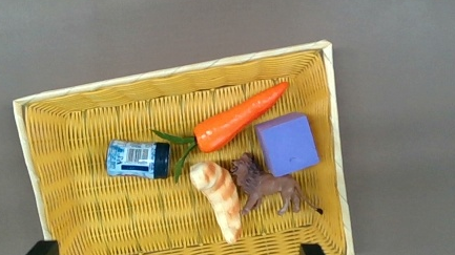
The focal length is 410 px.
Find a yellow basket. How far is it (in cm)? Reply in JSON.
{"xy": [139, 239], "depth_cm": 57.0}
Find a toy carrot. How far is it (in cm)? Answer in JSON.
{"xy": [219, 129], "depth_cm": 52.0}
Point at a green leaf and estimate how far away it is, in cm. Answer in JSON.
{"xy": [179, 140], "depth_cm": 53.7}
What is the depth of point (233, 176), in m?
0.549
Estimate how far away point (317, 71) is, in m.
0.503
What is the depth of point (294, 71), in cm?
53.4
